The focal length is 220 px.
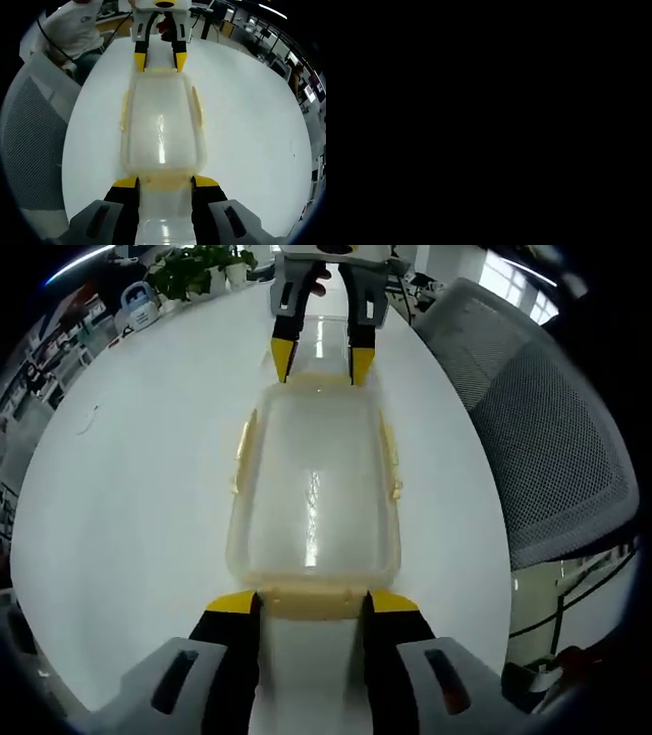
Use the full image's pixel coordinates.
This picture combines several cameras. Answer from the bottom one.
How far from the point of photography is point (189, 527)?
13.8 centimetres

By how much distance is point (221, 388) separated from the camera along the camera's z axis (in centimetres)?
20.2

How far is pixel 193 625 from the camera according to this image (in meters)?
0.11

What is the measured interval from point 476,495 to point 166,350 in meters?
0.54

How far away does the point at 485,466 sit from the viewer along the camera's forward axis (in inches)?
6.57

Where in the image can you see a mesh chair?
[540, 429]

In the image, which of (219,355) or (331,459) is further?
(219,355)

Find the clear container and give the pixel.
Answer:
(313, 490)

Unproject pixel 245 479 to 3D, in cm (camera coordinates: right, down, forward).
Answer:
(-5.7, -0.9, 15.3)

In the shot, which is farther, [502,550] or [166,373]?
[166,373]

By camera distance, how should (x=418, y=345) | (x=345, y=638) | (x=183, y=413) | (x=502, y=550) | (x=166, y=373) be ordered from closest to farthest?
(x=345, y=638) → (x=502, y=550) → (x=183, y=413) → (x=166, y=373) → (x=418, y=345)

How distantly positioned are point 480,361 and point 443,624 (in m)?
0.32

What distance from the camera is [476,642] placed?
0.10m

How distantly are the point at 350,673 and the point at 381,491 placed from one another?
0.13 metres

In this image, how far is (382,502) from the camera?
14.7cm

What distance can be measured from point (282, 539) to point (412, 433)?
0.14 m

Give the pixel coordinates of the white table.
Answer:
[122, 500]

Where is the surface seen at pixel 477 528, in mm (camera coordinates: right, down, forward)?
(127, 30, 142)

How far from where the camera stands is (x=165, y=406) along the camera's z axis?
19.4 cm

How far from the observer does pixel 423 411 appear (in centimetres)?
19.1
